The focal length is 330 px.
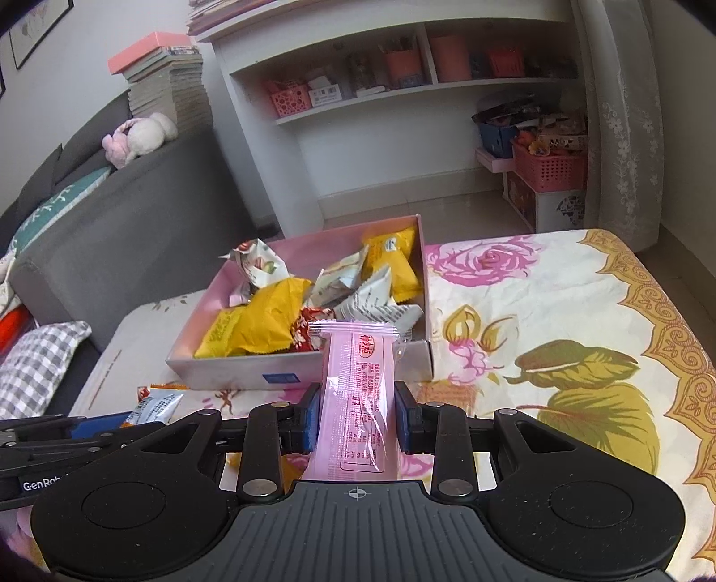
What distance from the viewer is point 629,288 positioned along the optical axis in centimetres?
26.1

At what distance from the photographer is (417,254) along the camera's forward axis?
0.34 meters

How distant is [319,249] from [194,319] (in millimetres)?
174

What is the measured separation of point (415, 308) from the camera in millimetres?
243

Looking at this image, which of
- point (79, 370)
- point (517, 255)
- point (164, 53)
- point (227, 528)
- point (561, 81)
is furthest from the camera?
point (561, 81)

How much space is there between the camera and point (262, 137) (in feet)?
2.51

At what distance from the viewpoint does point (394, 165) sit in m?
1.13

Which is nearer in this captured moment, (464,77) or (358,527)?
(358,527)

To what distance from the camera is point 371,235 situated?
39.0 centimetres

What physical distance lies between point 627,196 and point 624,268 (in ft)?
1.55

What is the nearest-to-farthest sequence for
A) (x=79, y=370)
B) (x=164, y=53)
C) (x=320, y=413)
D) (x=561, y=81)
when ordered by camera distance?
(x=320, y=413), (x=79, y=370), (x=164, y=53), (x=561, y=81)

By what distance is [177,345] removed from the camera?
1.004 ft

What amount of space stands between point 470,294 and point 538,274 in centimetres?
8.1

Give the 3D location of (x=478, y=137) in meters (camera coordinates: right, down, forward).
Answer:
(0.428, -0.618, 1.033)

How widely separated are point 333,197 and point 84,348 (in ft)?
3.29

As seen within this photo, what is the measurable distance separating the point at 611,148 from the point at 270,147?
0.85 meters

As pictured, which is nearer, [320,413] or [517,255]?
[320,413]

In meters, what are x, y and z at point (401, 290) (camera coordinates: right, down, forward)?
(0.038, -0.017, 0.299)

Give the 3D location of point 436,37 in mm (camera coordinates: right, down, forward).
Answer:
(215, -754, 681)

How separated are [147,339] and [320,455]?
1.360 ft

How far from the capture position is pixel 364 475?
105mm

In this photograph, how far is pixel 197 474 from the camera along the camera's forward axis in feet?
0.19

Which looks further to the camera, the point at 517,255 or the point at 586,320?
the point at 517,255
